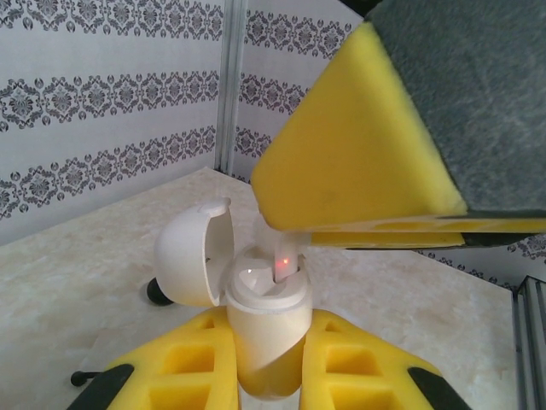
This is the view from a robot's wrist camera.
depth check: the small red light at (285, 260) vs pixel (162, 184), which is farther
pixel (162, 184)
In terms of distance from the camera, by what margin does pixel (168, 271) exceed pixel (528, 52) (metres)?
0.022 metres
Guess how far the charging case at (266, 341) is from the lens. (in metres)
0.072 metres
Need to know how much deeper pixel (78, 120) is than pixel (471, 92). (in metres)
0.515 metres
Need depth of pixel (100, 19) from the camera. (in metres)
0.535 metres
